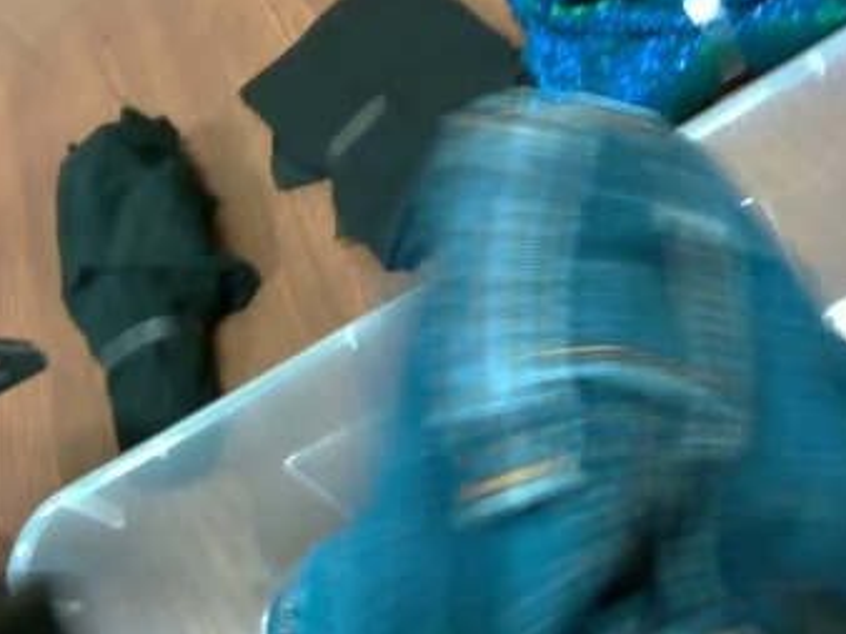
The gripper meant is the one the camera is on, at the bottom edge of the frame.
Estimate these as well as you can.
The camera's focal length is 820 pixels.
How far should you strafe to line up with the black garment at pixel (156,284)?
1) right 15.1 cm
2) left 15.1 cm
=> 2
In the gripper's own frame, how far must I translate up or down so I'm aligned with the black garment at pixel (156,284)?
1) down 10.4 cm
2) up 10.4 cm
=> 1
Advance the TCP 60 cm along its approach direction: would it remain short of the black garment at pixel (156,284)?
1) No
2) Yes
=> 1
